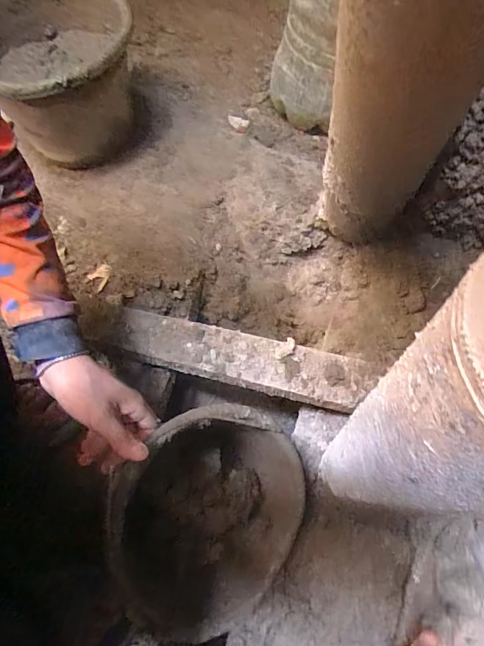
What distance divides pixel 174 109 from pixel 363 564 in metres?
0.75

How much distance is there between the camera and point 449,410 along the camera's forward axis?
169mm

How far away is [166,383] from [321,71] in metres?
0.51

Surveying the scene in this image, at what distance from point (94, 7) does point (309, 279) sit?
50.6cm

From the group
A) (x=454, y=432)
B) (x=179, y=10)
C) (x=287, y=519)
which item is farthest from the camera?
(x=179, y=10)

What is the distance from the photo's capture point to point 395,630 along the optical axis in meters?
0.47

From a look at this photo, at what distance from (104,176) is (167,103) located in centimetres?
18.2

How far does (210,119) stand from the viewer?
71.4 cm

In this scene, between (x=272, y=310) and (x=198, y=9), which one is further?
(x=198, y=9)

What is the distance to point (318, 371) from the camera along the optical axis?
0.48 metres

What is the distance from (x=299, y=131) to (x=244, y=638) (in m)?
0.74

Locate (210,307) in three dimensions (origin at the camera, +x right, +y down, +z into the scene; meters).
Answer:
(-0.051, -0.024, 0.654)

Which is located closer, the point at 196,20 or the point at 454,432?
the point at 454,432

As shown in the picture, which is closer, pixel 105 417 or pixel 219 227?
pixel 105 417

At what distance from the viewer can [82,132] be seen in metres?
0.65

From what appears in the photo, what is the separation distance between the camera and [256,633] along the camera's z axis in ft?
1.52

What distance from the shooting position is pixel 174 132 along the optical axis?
2.259 ft

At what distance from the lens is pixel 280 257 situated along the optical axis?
646mm

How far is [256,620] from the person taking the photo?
46.0 cm

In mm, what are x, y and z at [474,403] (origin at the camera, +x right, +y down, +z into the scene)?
(84, 29, 148)

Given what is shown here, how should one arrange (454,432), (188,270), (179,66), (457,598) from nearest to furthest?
(454,432)
(457,598)
(188,270)
(179,66)

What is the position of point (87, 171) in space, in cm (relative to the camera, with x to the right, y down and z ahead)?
(-24.9, -24.3, 67.8)

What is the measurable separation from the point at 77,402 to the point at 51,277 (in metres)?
0.11
